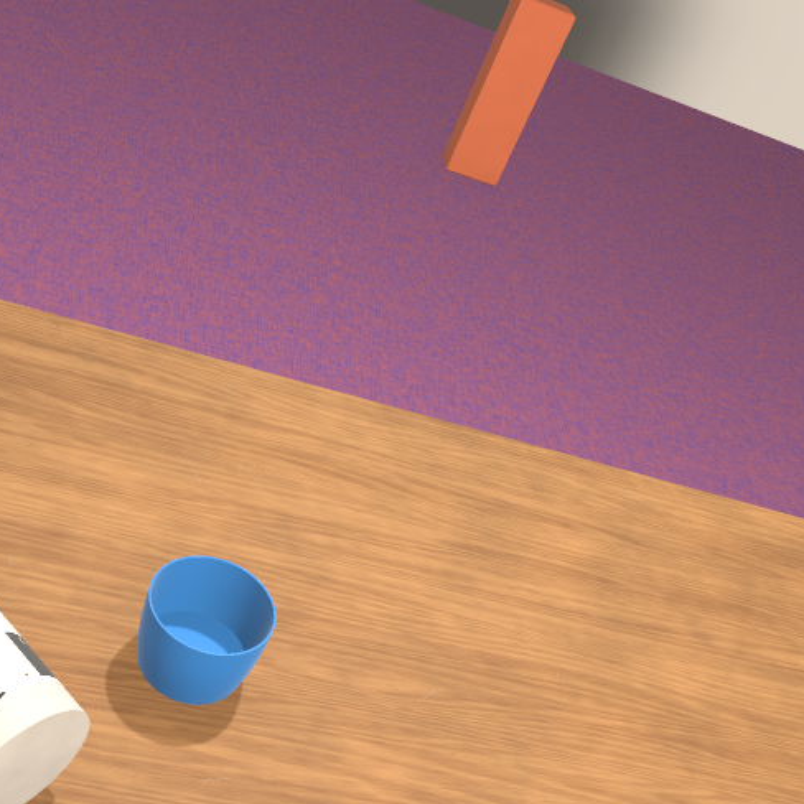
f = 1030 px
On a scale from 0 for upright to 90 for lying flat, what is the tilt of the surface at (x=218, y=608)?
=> 9 degrees.
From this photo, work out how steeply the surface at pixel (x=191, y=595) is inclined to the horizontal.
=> 83 degrees.
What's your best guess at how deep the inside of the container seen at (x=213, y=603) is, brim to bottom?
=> 34mm.
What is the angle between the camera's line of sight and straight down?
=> 59 degrees.
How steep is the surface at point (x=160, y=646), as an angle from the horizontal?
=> 87 degrees.
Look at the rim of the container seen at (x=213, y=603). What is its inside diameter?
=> 56mm.
